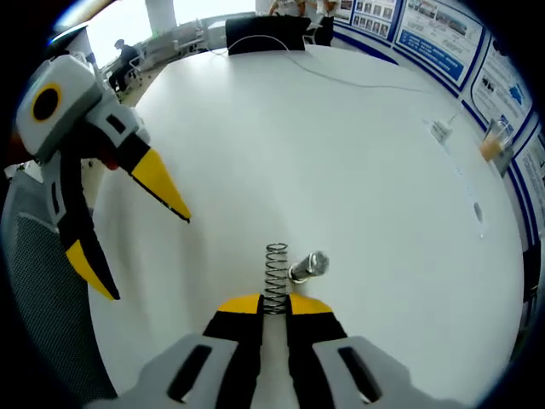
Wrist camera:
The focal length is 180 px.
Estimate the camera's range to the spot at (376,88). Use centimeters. About 28.3cm from the camera.
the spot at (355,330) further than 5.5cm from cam yes
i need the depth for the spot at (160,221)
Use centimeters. 14.4cm, roughly.
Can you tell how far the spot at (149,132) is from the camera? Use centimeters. 19.9cm, roughly.
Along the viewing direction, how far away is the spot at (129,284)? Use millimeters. Roughly 116mm from the viewpoint.
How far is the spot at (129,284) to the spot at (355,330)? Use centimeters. About 20.3cm.
